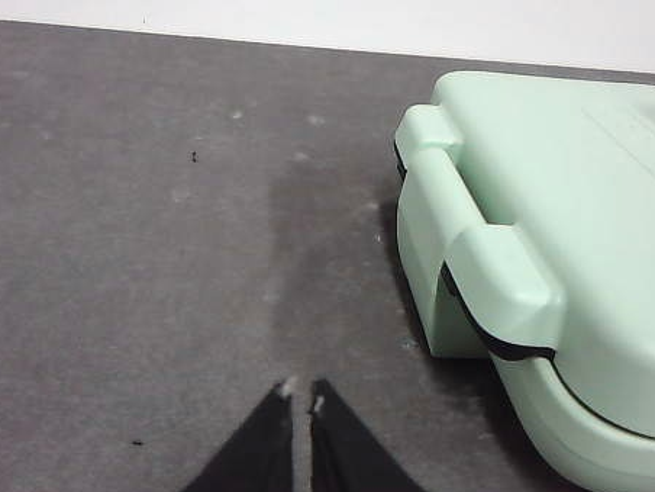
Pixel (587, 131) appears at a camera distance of 12.9 in.
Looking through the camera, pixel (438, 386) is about 11.6 in away.
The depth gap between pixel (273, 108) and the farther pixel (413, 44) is 6.8 in.
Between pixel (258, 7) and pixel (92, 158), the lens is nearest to pixel (92, 158).
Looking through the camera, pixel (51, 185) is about 15.6 in away.
